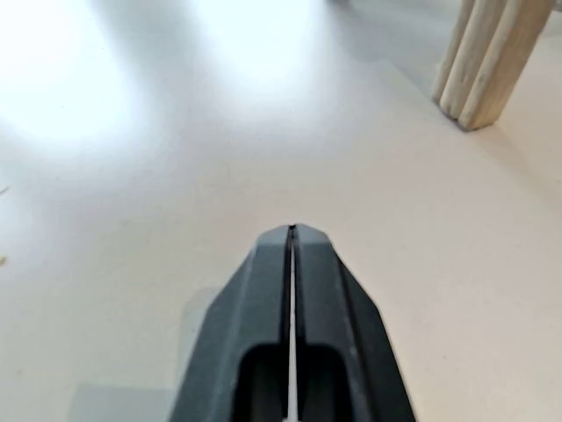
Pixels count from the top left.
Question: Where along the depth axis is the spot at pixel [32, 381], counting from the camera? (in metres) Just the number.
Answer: 0.098

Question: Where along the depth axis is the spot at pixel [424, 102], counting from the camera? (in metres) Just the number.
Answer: 0.159

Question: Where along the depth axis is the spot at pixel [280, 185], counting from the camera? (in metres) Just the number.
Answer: 0.139

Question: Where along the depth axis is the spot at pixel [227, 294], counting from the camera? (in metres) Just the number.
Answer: 0.067

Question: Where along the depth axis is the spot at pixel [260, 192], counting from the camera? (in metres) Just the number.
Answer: 0.138

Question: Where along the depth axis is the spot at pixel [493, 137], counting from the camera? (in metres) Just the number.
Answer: 0.139

